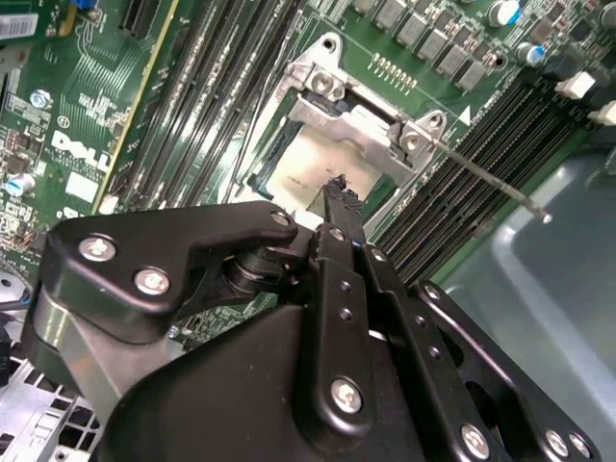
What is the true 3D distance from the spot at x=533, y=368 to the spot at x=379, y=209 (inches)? roughly 3 in
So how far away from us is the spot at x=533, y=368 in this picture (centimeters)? roughly 14 cm
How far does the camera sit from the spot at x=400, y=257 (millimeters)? roughly 200 mm
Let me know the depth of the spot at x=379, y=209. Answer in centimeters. roughly 17 cm
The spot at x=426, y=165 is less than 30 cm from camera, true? yes
